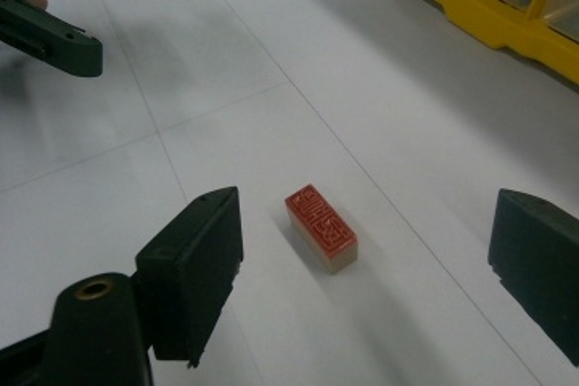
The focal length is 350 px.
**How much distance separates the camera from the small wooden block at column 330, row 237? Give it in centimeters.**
Approximately 14.7 cm

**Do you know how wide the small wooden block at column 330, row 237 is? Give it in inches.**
Approximately 0.6 in

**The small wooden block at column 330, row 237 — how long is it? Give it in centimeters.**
Approximately 4.0 cm

